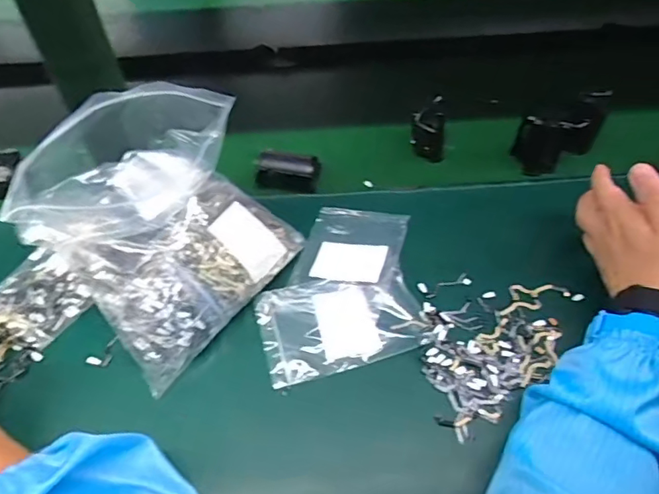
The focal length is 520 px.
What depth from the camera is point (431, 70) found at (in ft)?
2.470

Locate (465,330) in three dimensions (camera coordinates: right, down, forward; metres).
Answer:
(0.124, 0.076, 0.471)

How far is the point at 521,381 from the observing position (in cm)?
43.8

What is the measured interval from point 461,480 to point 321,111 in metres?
0.573

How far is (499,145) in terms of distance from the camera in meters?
0.642

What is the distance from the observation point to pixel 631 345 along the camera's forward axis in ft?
1.214

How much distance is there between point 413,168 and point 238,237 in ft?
0.836

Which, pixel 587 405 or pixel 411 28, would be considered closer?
pixel 587 405

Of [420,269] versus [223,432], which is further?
[420,269]

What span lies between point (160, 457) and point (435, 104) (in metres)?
0.466

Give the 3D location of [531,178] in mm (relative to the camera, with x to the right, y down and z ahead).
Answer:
(230, -78, 590)

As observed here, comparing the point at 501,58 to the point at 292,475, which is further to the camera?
the point at 501,58

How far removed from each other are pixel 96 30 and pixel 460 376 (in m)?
0.407

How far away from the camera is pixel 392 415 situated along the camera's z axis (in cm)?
43.1

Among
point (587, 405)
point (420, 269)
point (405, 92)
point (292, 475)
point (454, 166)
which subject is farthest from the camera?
point (405, 92)

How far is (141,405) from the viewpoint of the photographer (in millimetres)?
440

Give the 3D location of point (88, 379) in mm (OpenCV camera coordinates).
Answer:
(-212, 116, 455)

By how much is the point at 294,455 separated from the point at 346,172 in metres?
0.334

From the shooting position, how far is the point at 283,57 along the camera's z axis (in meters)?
0.797

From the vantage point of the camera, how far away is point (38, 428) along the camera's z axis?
42.7cm

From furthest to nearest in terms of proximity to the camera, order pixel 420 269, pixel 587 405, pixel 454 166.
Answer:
1. pixel 454 166
2. pixel 420 269
3. pixel 587 405

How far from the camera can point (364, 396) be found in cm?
44.1

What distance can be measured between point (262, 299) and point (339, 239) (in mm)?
109
